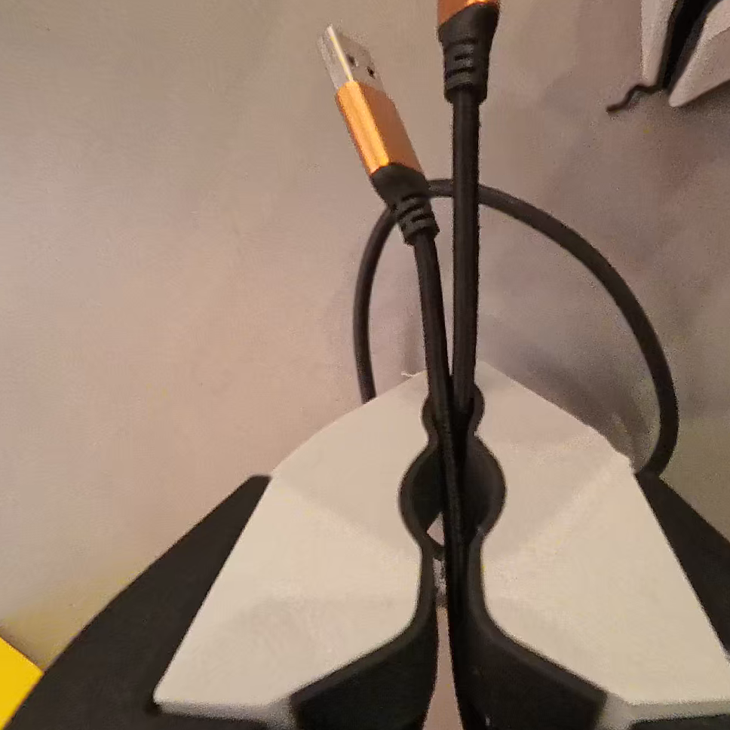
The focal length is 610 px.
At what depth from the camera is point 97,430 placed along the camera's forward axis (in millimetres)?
226

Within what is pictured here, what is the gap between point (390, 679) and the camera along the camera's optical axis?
0.216ft

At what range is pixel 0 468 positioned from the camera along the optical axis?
0.25 meters

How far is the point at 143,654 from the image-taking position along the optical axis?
0.228 feet

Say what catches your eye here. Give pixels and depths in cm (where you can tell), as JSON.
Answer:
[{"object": "matte grey table", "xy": [123, 324], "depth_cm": 21.8}, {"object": "braided black usb cable", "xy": [463, 246]}]

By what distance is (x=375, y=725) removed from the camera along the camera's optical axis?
6.8 centimetres

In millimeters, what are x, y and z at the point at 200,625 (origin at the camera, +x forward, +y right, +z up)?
(72, -18, -31)

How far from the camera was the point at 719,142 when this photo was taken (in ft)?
0.44

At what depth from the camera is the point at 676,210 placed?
0.14 metres

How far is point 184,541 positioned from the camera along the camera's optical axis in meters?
0.09
